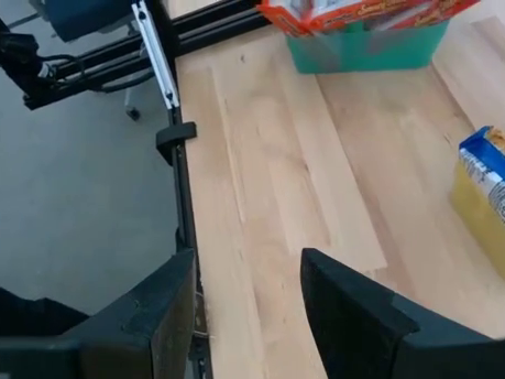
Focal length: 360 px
[request] To group a napkin with the green bin at (x=354, y=50), which side of the photo, left or right, should it be placed on?
[reply] right
[request] Reading the photo right to left like a line of Arabic text, do you come to the green bin at (x=354, y=50) after or before the photo's centre?
[reply] before
